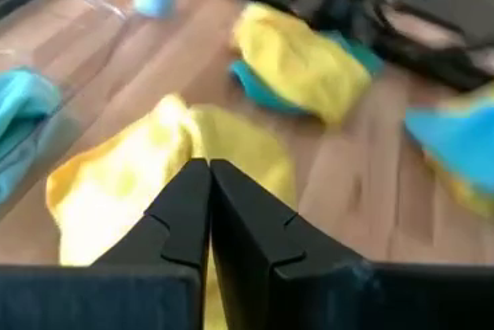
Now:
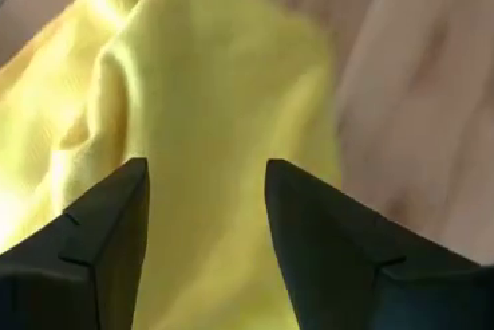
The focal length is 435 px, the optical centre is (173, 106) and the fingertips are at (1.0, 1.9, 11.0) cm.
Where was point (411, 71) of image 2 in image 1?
[345, 204]
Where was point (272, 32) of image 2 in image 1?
[257, 145]
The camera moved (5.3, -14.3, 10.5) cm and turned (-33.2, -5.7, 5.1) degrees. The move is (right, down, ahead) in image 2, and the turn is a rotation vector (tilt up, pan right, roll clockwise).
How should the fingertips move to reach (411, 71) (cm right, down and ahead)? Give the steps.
Same point in image 1: (345, 204)
Lens distortion: small
Corrected for the turn = (345, 204) rotated by (33.2, 5.7, -5.1) degrees = (406, -78)
Parallax in y = -78 − 71 = -149 px
Pixels from centre = -78 − 106 = -184 px
Depth = (focal length × move down − pixels from centre × move ahead) / parallax = (435 × (-14.3) − (-184) × 10.5) / (-149) = (-6220.5 − (-1932)) / (-149) = -4288.5 / (-149) = 28.8 cm
Right of the camera = (x − centre x) × depth / focal length = (411 − 173) × 28.8 / 435 = 15.8 cm
Down from the camera = (y − centre y) × depth / focal length = (71 − 106) × 28.8 / 435 = -2.3 cm
Offset = (right, down, depth) − fingertips = (15.8, -2.3, 28.8) − (1.0, 1.9, 11.0) = (14.8, -4.2, 17.8) cm
Is that point where the fingertips would close? no
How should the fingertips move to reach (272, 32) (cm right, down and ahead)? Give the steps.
Same point in image 1: (257, 145)
Lens distortion: small
Corrected for the turn = (257, 145) rotated by (33.2, 5.7, -5.1) degrees = (310, -141)
Parallax in y = -141 − 32 = -173 px
Pixels from centre = -141 − 106 = -247 px
Depth = (focal length × move down − pixels from centre × move ahead) / parallax = (435 × (-14.3) − (-247) × 10.5) / (-173) = (-6220.5 − (-2593.5)) / (-173) = -3627 / (-173) = 21.0 cm
Right of the camera = (x − centre x) × depth / focal length = (272 − 173) × 21.0 / 435 = 4.8 cm
Down from the camera = (y − centre y) × depth / focal length = (32 − 106) × 21.0 / 435 = -3.6 cm
Offset = (right, down, depth) − fingertips = (4.8, -3.6, 21.0) − (1.0, 1.9, 11.0) = (3.8, -5.5, 10.0) cm
Is that point where the fingertips would close? no
